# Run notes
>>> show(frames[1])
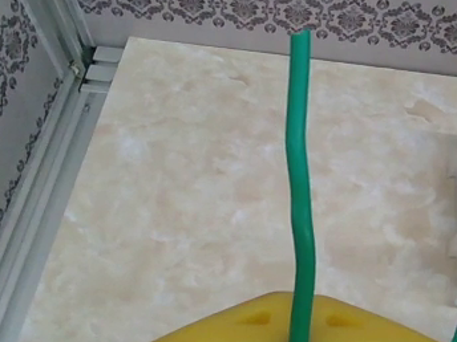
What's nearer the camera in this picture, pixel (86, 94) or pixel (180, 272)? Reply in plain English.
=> That's pixel (180, 272).
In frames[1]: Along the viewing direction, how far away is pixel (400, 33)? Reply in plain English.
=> Looks like 0.563 m.
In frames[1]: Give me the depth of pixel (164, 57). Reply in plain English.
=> It's about 0.636 m away.
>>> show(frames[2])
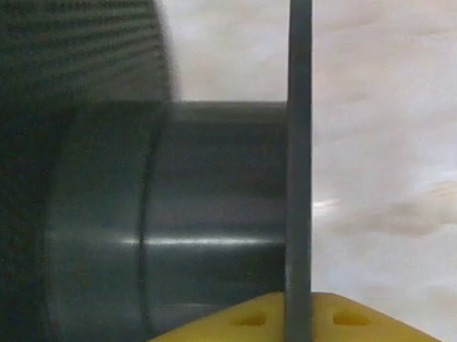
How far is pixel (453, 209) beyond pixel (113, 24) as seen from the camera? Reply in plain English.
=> The gap is 0.139 m.
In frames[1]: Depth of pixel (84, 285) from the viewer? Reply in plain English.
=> 0.516 m or so.
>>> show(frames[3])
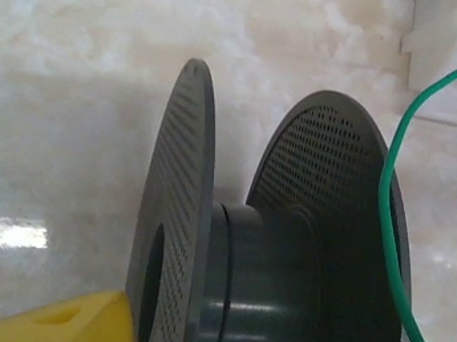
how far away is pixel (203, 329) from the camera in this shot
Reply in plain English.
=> About 0.204 m from the camera.
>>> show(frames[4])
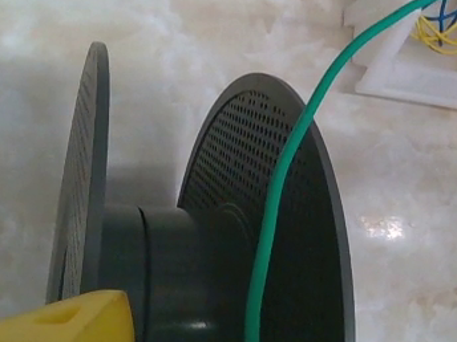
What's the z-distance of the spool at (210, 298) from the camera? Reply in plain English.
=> About 0.188 m.
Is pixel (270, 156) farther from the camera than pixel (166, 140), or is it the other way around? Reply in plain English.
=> Pixel (166, 140) is the more distant one.
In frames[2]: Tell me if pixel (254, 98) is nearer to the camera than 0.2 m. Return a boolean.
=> false
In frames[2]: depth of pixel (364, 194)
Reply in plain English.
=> The depth is 0.291 m.
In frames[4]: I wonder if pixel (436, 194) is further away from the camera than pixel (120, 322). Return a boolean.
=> true
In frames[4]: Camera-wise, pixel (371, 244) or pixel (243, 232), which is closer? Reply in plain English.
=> Should be pixel (243, 232).
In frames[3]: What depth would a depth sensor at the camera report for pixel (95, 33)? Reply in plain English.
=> The depth is 0.331 m.
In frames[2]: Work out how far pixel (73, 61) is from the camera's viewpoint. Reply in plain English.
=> It's roughly 0.131 m from the lens.
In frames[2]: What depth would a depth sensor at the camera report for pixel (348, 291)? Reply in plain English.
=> 0.289 m.
